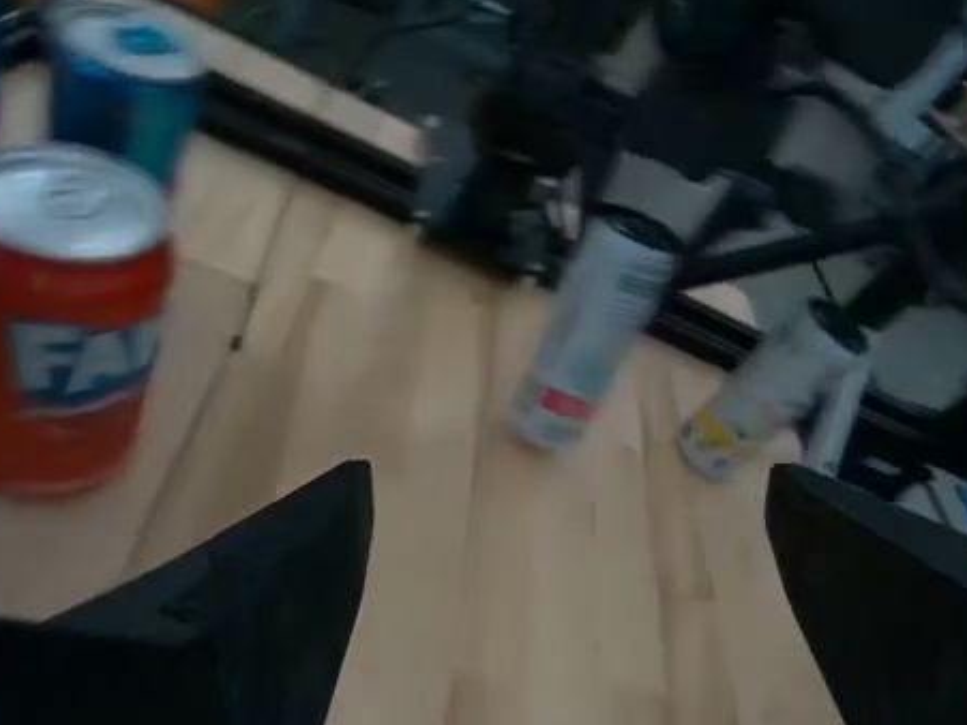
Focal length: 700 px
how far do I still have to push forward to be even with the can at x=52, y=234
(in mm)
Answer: Something like 102mm.
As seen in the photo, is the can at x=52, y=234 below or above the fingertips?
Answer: The can at x=52, y=234 appears above the fingertips in the photo.
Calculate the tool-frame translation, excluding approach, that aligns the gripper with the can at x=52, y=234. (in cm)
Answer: Move the gripper 14.5cm left and 2.7cm up.
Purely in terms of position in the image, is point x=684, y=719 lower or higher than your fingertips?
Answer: In the image, point x=684, y=719 appears lower than the fingertips.
